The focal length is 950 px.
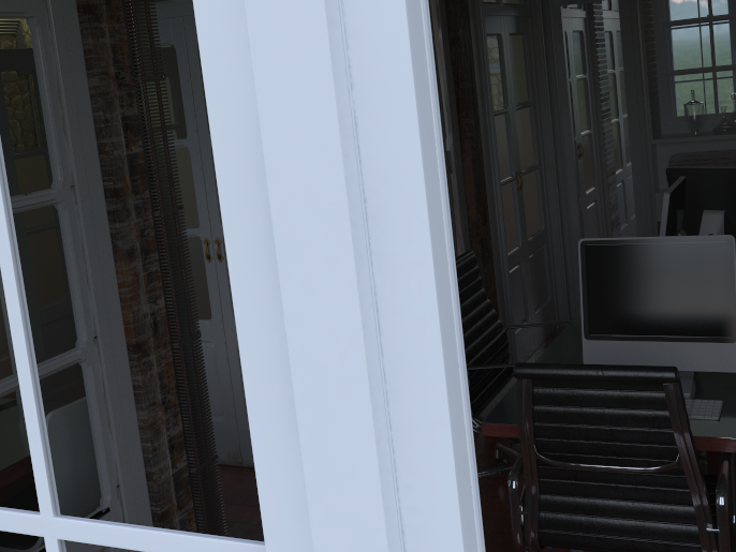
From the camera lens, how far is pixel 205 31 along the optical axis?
0.75 meters

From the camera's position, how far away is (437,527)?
759 millimetres

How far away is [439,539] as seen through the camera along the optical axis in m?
0.76

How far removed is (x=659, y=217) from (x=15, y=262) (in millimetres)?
5687

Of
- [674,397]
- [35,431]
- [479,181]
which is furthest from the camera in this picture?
[479,181]

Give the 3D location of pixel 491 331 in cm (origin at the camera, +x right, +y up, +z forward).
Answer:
(53, -23, 405)

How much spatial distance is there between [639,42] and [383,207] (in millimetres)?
5669

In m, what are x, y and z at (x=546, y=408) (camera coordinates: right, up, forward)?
(0.48, -0.35, 2.56)

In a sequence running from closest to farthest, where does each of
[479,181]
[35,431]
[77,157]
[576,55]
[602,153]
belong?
[35,431] → [77,157] → [479,181] → [576,55] → [602,153]

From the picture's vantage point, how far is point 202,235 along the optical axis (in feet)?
14.9

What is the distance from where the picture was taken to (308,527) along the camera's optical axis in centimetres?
81

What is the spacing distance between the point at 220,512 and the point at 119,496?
0.43 meters

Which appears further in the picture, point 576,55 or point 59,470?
point 576,55

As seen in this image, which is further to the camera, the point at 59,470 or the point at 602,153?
the point at 602,153

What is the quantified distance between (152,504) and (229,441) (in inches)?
75.3

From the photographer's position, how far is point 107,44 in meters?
2.62

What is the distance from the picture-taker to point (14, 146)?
2384mm

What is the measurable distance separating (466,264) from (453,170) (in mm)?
956

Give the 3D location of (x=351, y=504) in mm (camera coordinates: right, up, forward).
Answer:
(-13, -179, 771)

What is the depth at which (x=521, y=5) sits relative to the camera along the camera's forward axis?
232 inches

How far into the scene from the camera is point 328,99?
69cm

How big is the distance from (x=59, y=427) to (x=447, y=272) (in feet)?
6.74

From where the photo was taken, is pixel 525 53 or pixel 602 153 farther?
pixel 602 153
